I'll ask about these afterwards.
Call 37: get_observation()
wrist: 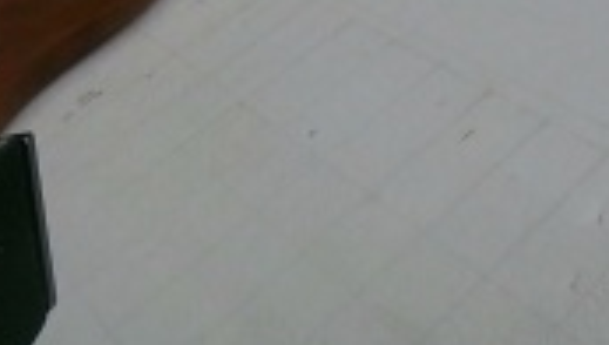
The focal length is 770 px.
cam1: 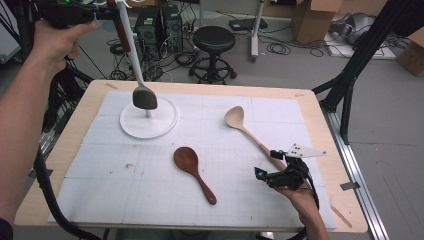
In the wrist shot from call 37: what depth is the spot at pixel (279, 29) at Depth: 0.258 meters.
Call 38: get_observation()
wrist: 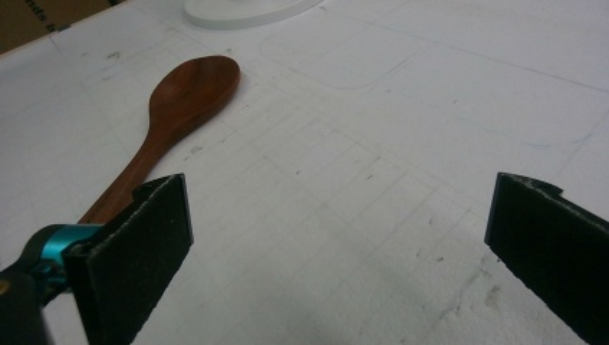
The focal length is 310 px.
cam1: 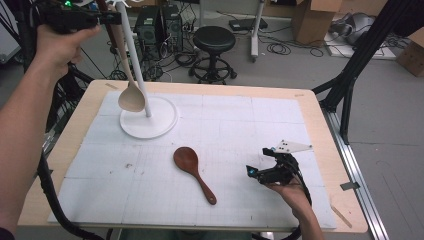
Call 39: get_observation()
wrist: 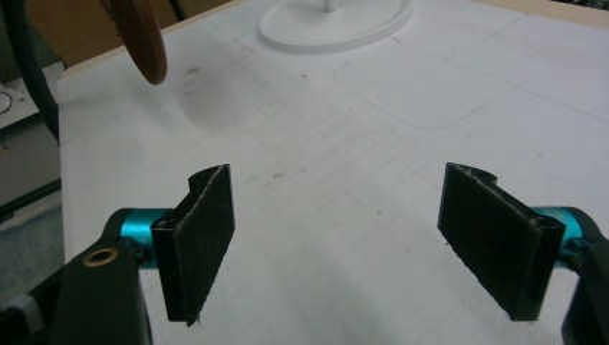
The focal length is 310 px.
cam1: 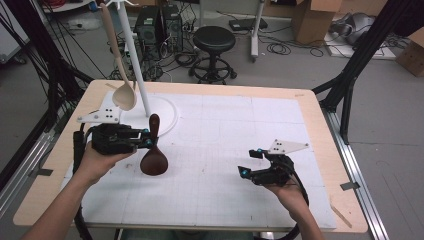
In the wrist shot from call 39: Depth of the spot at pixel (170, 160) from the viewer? Around 0.283 meters.
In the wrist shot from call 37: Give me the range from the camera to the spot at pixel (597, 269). Roughly 0.172 meters.
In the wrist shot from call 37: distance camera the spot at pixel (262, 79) It's about 0.243 meters away.
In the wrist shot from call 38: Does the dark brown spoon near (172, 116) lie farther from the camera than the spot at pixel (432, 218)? Yes.
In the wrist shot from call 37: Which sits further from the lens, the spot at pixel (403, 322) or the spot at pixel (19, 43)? I'd go with the spot at pixel (19, 43).
